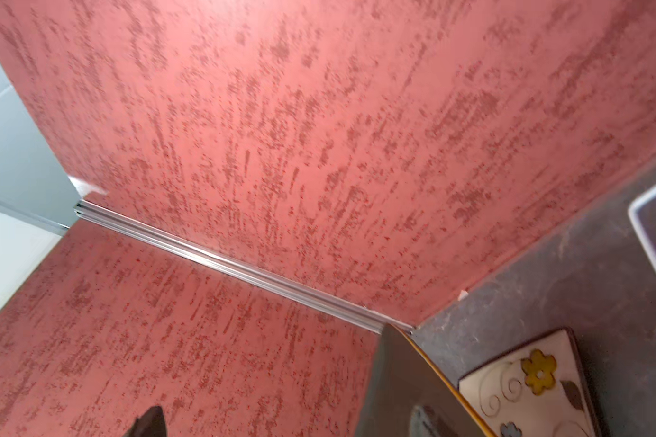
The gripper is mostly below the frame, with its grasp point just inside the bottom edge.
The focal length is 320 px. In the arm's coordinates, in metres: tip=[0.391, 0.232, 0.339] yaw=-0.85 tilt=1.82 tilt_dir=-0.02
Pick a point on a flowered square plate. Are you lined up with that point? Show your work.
Flowered square plate: pixel (526, 390)
Where the gripper would land if lowered vertically: right of the picture
Gap right in the picture ≈ 0.083 m, ignoring height (the point only appears left of the landing spot because of the viewpoint)
Gap up in the picture ≈ 0.325 m
Picture right, in the arm's axes = (cos(yaw), sin(yaw)) = (cos(-0.85), sin(-0.85)) = (0.660, -0.751)
Picture up, in the arm's axes = (-sin(yaw), cos(yaw)) = (0.751, 0.660)
Move = gap right × picture right + gap up × picture up = 0.083 × (0.660, -0.751) + 0.325 × (0.751, 0.660) = (0.299, 0.152) m
Goal = tip + move = (0.391, 0.232) + (0.299, 0.152) = (0.690, 0.384) m
Distance to move = √(0.299² + 0.152²) = 0.335 m
Lined up (within 0.02 m)? 0.335 ≥ 0.02, so no
